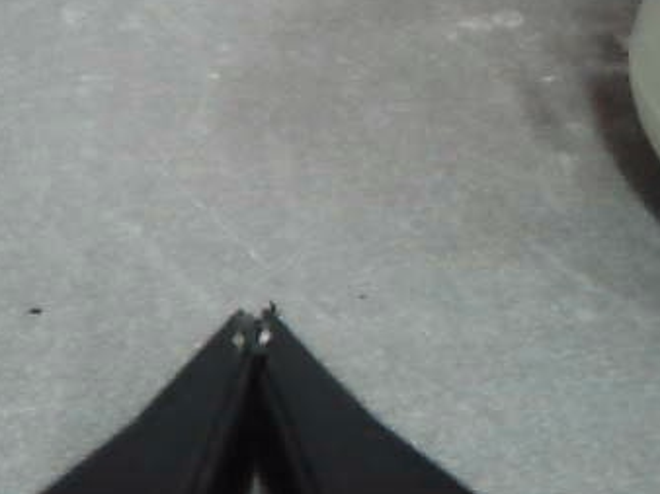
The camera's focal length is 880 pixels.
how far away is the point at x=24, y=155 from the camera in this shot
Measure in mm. about 319 millimeters
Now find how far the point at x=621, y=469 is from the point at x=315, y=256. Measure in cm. about 10.7 centimeters
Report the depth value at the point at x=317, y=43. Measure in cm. about 39.1 centimeters
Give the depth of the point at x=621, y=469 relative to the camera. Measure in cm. about 24.1 centimeters
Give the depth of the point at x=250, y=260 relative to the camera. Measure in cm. about 28.7 centimeters
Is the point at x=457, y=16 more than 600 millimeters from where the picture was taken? no
